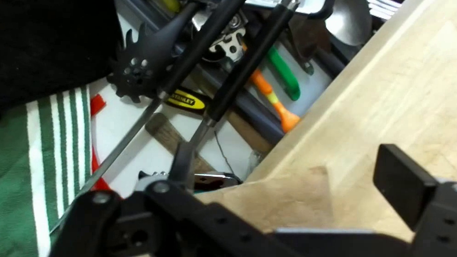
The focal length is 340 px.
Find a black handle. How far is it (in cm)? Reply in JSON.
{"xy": [277, 22], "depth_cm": 31.2}
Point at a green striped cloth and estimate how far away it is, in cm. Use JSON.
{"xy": [7, 169], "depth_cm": 33.5}
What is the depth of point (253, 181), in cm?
24.1
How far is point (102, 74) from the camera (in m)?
0.353
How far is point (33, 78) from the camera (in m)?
0.314
